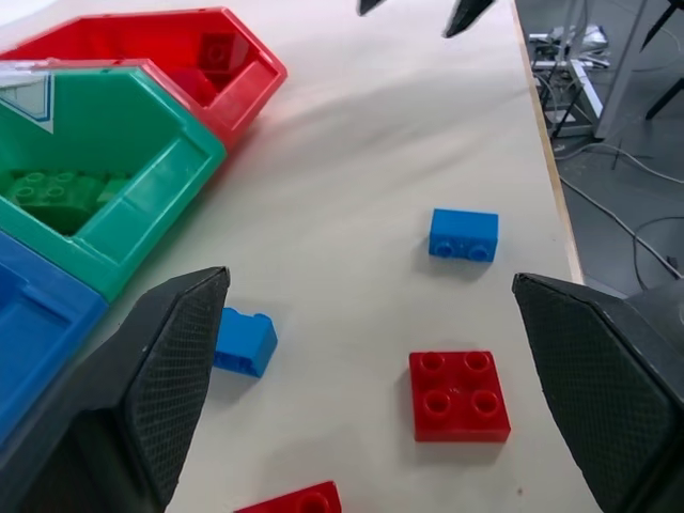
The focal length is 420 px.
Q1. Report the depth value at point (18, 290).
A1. Somewhere near 16.1 cm.

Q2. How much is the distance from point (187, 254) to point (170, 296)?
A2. ~16.8 cm

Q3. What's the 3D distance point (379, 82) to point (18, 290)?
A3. That's roughly 30.7 cm.

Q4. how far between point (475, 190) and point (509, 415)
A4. Around 13.7 cm, point to point.

